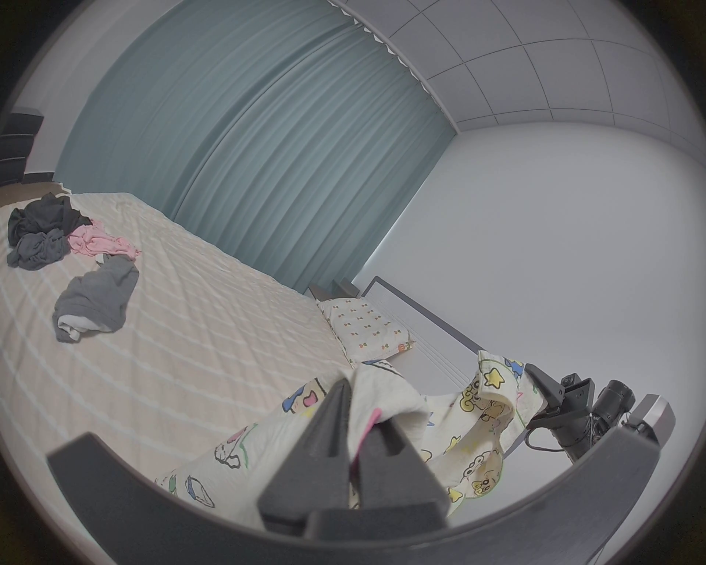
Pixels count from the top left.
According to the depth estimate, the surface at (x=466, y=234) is 1.2m from the camera.
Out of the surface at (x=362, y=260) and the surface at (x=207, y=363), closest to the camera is the surface at (x=207, y=363).
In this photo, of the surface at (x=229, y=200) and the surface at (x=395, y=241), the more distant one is the surface at (x=395, y=241).
